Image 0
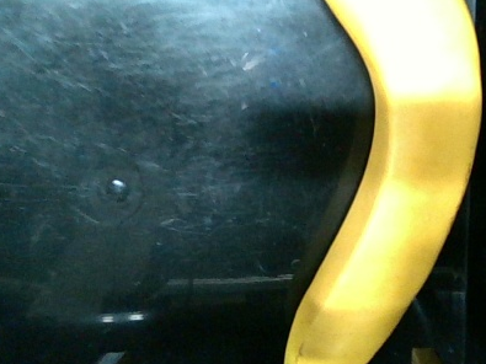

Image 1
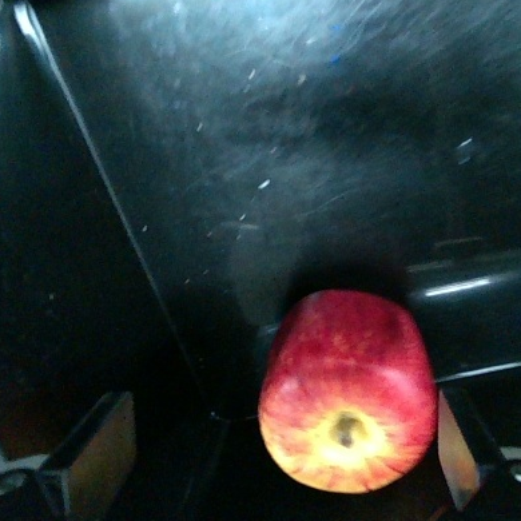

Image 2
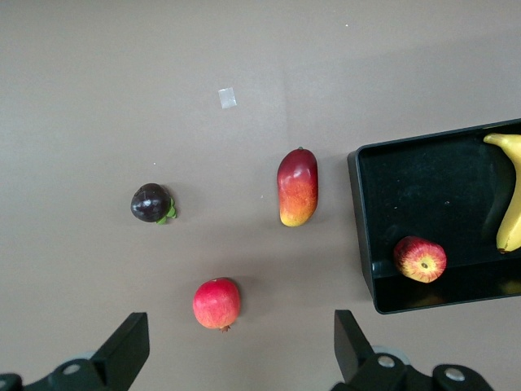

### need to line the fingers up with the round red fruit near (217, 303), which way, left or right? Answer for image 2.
left

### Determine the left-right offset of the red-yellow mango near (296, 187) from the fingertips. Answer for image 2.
5.9 centimetres right

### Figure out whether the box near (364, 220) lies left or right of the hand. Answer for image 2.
right

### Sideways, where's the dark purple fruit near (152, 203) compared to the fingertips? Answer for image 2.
16.1 centimetres left

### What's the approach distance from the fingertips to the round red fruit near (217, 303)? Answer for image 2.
31.8 centimetres

